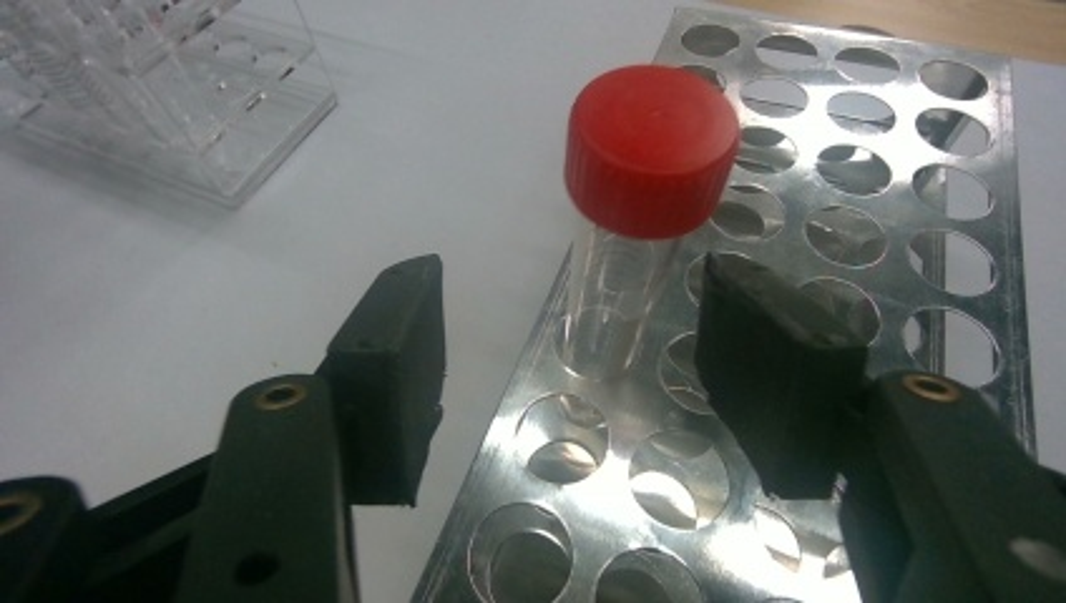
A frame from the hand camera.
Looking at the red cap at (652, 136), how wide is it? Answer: Approximately 20 millimeters.
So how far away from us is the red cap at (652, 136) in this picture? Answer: Approximately 64 millimeters.
